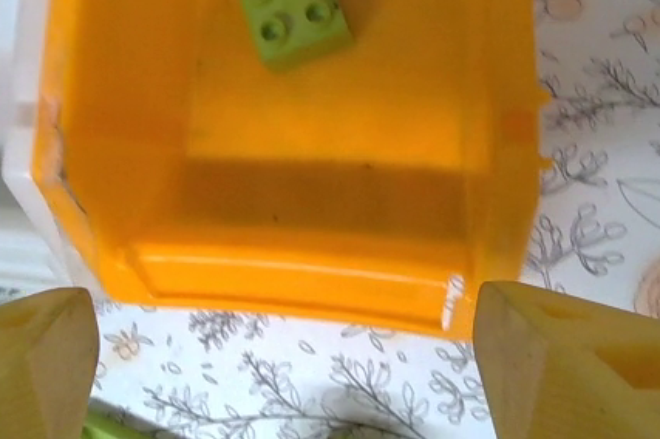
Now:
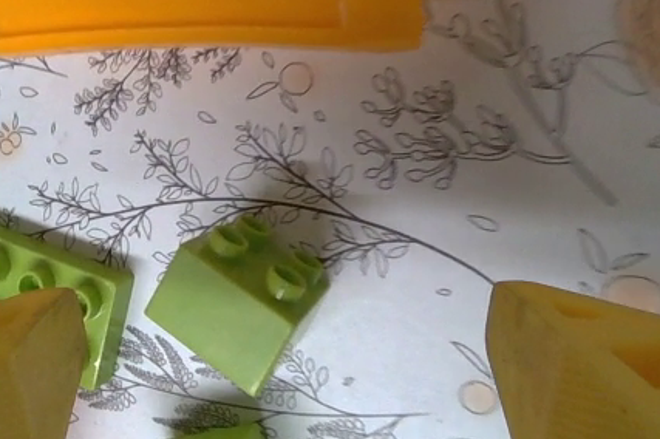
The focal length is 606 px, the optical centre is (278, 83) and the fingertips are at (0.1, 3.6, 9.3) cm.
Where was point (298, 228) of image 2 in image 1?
out of view
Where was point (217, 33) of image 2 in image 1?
[337, 315]
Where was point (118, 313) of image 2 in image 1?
out of view
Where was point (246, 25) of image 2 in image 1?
[362, 313]
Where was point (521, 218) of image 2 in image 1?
out of view
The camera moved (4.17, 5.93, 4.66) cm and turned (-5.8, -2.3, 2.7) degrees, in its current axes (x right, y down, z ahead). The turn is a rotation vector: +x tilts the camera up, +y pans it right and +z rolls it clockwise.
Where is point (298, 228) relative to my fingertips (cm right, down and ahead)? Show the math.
Match in image 1: out of view, so can't triangulate
Depth ≈ 15.9 cm
Right of the camera = (x − centre x) × depth ÷ focal length = (298 − 278) × 15.9 ÷ 606 = 0.5 cm
Down from the camera = (y − centre y) × depth ÷ focal length = (228 − 83) × 15.9 ÷ 606 = 3.8 cm
From the fingertips = (right, down, depth) − fingertips = (0.5, 3.8, 15.9) − (0.1, 3.6, 9.3) = (0.4, 0.2, 6.6) cm
Would the fingertips close on that exact spot? no
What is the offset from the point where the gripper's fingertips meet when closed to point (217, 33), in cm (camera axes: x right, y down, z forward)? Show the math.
Match in image 1: (337, 315)
Lens distortion: small
Without the rotation = (337, 315) rotated by (5.8, 2.3, -2.7) degrees = (369, 245)
Parallax in y = 245 − 33 = 212 px
Pixels from centre = 245 − 83 = 162 px
Depth = (focal length × move down − pixels from centre × move ahead) ÷ parallax = (606 × 5.93 − 162 × 4.66) ÷ 212 = (3593.58 − 754.92) ÷ 212 = 2838.66 ÷ 212 = 13.4 cm
Right of the camera = (x − centre x) × depth ÷ focal length = (217 − 278) × 13.4 ÷ 606 = -1.3 cm
Down from the camera = (y − centre y) × depth ÷ focal length = (33 − 83) × 13.4 ÷ 606 = -1.1 cm
From the fingertips = (right, down, depth) − fingertips = (-1.3, -1.1, 13.4) − (0.1, 3.6, 9.3) = (-1.4, -4.7, 4.1) cm
Would the fingertips close on that exact spot? no
